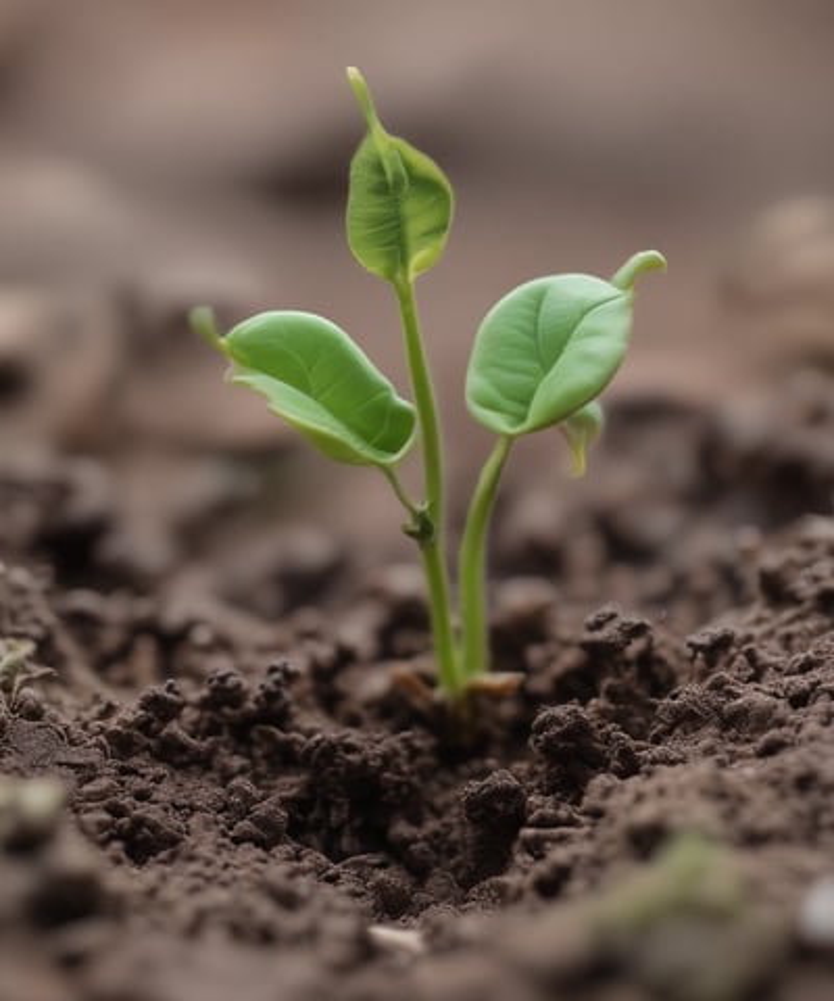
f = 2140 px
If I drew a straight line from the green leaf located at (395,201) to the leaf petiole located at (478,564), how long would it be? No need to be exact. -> 0.05 m
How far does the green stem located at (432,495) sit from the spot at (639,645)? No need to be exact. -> 0.03 m
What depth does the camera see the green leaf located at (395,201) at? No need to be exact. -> 0.23 m
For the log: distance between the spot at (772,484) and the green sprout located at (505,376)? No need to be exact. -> 0.11 m
